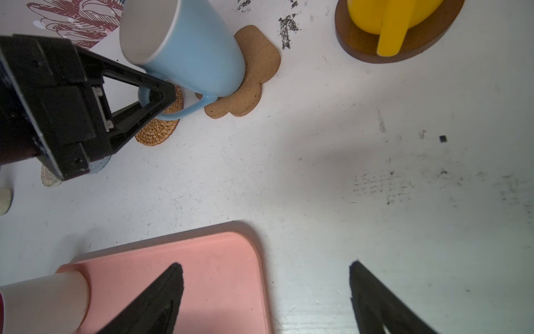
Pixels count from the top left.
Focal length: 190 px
Is the cup @ (384, 17) left or right of the robot hand?
Right.

Need depth of the cup @ (384, 17) from the camera. No need to be exact. Spell it out.
Twelve centimetres.

Say whether I should move up or down, in my camera's view, to point at the dark brown coaster @ (260, 52).
Up.

How far are the fingers' ends from the light blue mug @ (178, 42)? No need to be exact. Spell it out.
Seventeen centimetres.

Distance and direction, both horizontal and vertical, from the gripper's aim to the tan rattan coaster @ (156, 131)? No need to be exact. Spell it out.
Left by seventeen centimetres and up by zero centimetres.

How deep is the tan rattan coaster @ (156, 131) relative to the fingertips, in the gripper's pointing direction? No need to be exact. Spell it out.
Twenty-two centimetres.

